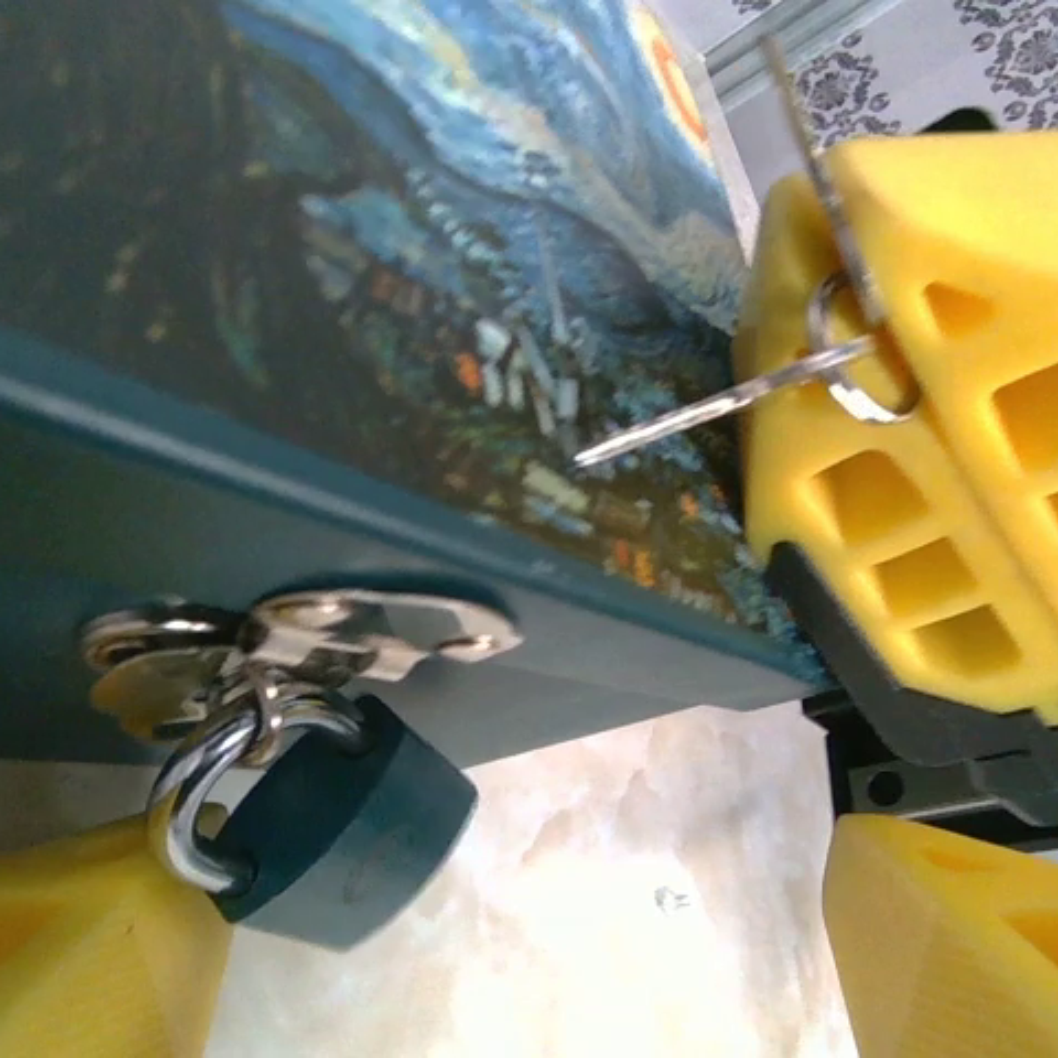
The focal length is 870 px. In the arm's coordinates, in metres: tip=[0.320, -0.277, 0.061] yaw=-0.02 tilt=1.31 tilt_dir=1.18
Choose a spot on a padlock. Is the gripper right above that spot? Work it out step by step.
Padlock: at (347, 821)
Spot straight below the gripper: (250, 915)
Error right in the image ≈ -0.024 m (measured parallel to the ground, though from here the point appears right of the landing spot)
Error up in the image ≈ -0.003 m
Image right, in the arm's axes = (cos(yaw), sin(yaw)) = (cos(-0.02), sin(-0.02)) = (1.000, -0.020)
Image up, in the arm's axes = (-sin(yaw), cos(yaw)) = (0.020, 1.000)
Move = error right × image right + error up × image up = -0.024 × (1.000, -0.020) + (-0.003) × (0.020, 1.000) = (-0.024, -0.003) m
Goal = tip + move = (0.320, -0.277) + (-0.024, -0.003) = (0.296, -0.280) m
Distance to move = √((-0.024)² + (-0.003)²) = 0.024 m
Lined up (within 0.02 m)? 0.024 ≥ 0.02, so no
